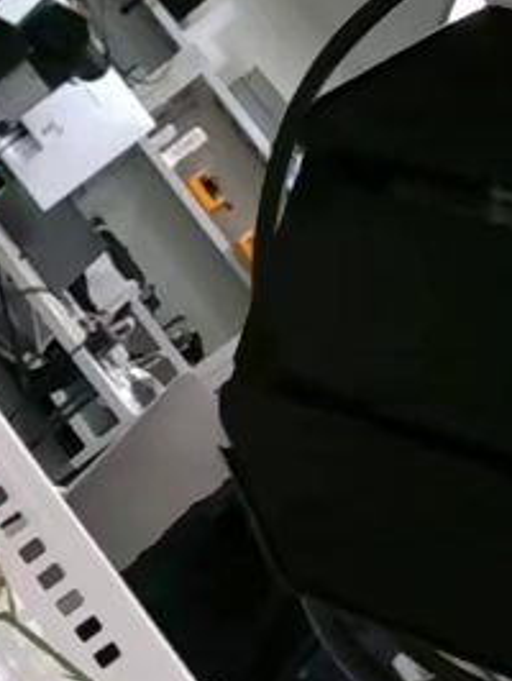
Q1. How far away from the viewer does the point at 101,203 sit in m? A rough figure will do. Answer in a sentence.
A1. I'd say 6.0 m.

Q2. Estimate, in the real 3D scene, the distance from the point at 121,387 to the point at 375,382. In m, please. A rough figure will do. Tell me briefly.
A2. roughly 2.7 m

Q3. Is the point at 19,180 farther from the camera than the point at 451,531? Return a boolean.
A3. True

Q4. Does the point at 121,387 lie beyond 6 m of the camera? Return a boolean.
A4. False

